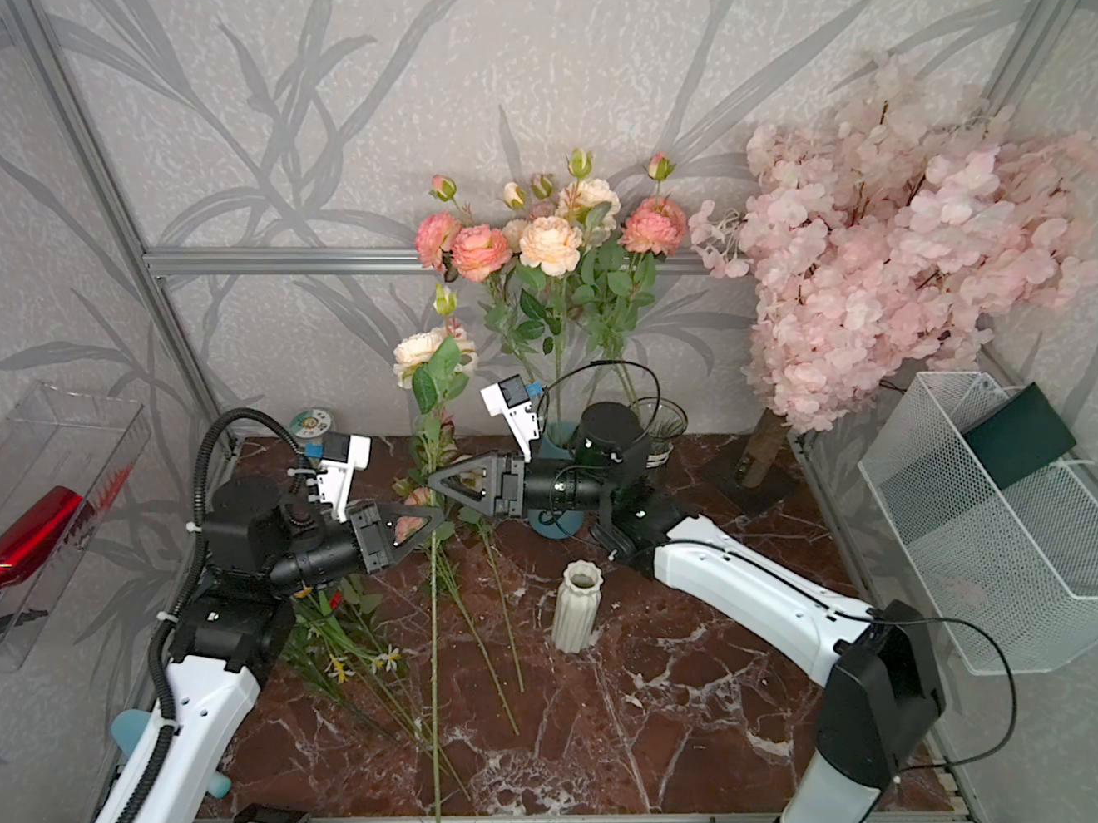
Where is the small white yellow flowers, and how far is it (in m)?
(334, 670), 0.853 m
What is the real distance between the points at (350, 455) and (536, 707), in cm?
49.3
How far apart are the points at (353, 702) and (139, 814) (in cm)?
48.4
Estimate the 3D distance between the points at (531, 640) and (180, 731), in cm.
58.6
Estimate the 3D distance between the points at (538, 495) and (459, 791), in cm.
44.1
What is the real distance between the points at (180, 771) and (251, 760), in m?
0.454
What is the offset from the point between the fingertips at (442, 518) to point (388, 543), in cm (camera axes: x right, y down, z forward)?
-5.2, 2.4, -3.3
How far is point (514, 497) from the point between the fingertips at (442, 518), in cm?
8.3
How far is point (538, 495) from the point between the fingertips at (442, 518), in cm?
10.4
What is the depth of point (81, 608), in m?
0.854
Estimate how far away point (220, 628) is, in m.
0.511
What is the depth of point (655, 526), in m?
0.598
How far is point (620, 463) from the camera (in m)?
0.580
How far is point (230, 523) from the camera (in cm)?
50.3
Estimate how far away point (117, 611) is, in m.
0.932
